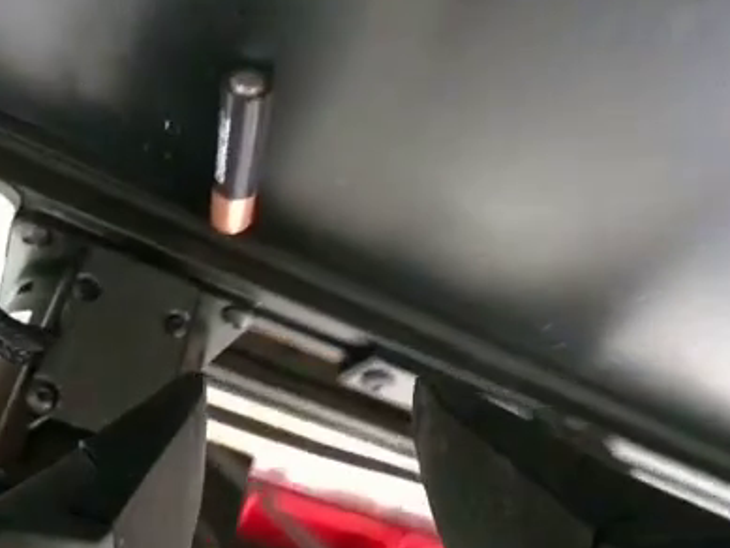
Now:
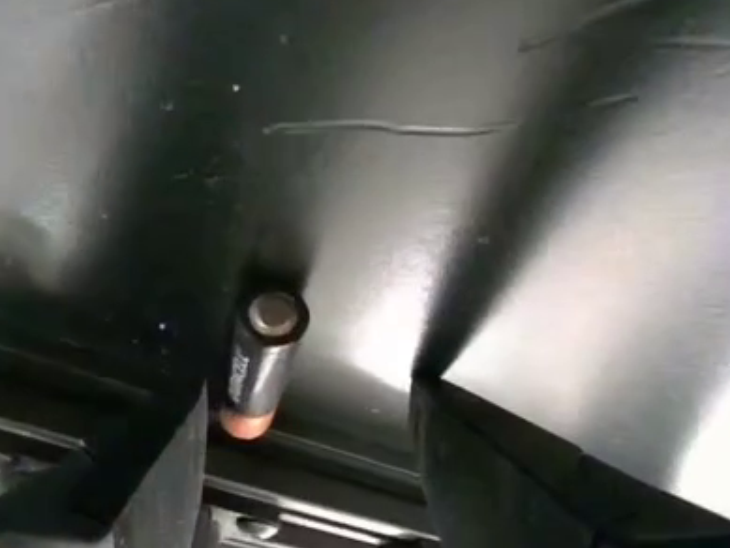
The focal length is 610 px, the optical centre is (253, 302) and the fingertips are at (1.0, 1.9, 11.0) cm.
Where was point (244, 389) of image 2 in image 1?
[228, 163]
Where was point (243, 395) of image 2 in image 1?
[227, 171]
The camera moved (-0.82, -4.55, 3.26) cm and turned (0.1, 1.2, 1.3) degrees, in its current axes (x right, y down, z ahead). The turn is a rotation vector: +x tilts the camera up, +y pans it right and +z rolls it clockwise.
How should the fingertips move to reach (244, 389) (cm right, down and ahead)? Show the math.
In image 1: (228, 163)
Lens distortion: small
Without the rotation = (228, 163) rotated by (-0.1, -1.2, -1.3) degrees = (212, 165)
Shift in y = 165 - 389 = -224 px
Pixels from centre = 165 - 302 = -137 px
Depth = (focal length · move down - pixels from centre · move ahead) / shift = (610 · (-4.55) - (-137) · 3.26) / (-224) = (-2775.5 - (-446.62)) / (-224) = -2328.88 / (-224) = 10.4 cm
Right of the camera = (x - centre x) · depth / focal length = (244 - 253) · 10.4 / 610 = -0.2 cm
Down from the camera = (y - centre y) · depth / focal length = (389 - 302) · 10.4 / 610 = 1.5 cm
From the fingertips = (right, down, depth) - fingertips = (-0.2, 1.5, 10.4) - (1.0, 1.9, 11.0) = (-1.2, -0.4, -0.6) cm
Is that point where the fingertips would close? yes
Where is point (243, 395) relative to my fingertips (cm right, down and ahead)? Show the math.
In image 1: (227, 171)
Lens distortion: small
Without the rotation = (227, 171) rotated by (-0.1, -1.2, -1.3) degrees = (211, 173)
Shift in y = 173 - 395 = -222 px
Pixels from centre = 173 - 302 = -129 px
Depth = (focal length · move down - pixels from centre · move ahead) / shift = (610 · (-4.55) - (-129) · 3.26) / (-222) = (-2775.5 - (-420.54)) / (-222) = -2354.96 / (-222) = 10.6 cm
Right of the camera = (x - centre x) · depth / focal length = (243 - 253) · 10.6 / 610 = -0.2 cm
Down from the camera = (y - centre y) · depth / focal length = (395 - 302) · 10.6 / 610 = 1.6 cm
From the fingertips = (right, down, depth) - fingertips = (-0.2, 1.6, 10.6) - (1.0, 1.9, 11.0) = (-1.2, -0.3, -0.4) cm
Is that point where the fingertips would close? yes
